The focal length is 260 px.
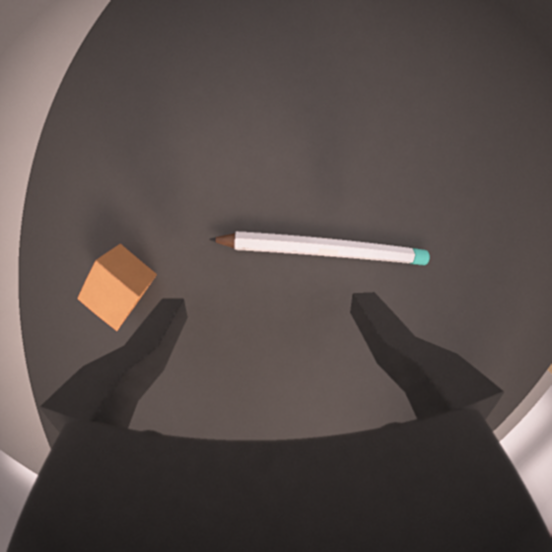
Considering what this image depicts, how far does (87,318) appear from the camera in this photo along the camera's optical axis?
12.9 centimetres

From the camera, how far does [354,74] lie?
0.092 metres

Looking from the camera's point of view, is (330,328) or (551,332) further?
(551,332)

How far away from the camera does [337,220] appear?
0.396 ft

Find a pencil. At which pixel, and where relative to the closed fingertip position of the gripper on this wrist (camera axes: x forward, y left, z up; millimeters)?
(321,247), offset (22, -24, 25)

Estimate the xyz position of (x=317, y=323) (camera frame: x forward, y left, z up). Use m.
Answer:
(0.143, -0.024, -0.027)

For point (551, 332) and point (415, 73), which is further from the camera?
point (551, 332)

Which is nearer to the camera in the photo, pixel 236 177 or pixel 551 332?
pixel 236 177

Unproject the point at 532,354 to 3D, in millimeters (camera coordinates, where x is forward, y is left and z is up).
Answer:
(208, -341, -104)

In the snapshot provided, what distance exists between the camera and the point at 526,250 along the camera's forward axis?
0.141 meters

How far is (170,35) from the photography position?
76mm

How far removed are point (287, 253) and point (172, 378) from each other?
0.361 ft

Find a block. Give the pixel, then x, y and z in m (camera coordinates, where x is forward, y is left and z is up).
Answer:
[115,285], at (0.096, 0.069, -0.004)

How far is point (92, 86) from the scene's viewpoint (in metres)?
0.080

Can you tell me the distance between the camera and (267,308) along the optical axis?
0.136 m

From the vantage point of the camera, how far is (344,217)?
12.1cm

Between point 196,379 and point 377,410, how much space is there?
0.489 ft

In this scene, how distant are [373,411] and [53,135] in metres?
0.293

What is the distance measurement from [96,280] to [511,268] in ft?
0.896
